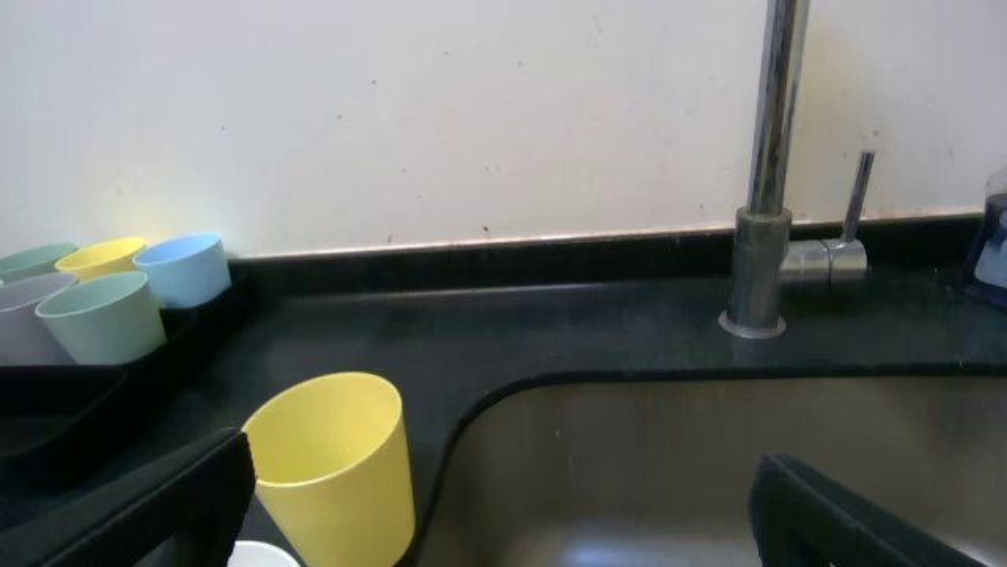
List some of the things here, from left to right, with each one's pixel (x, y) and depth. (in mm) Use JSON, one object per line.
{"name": "black tray", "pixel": [59, 426], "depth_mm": 401}
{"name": "yellow cup", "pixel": [92, 262], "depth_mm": 507}
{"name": "light green cup", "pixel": [112, 318], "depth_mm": 389}
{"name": "light blue cup", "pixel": [192, 270], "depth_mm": 470}
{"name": "yellow cup", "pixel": [329, 452], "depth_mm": 269}
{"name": "stainless steel sink", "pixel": [641, 473], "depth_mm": 403}
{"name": "metal faucet", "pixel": [763, 259], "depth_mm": 366}

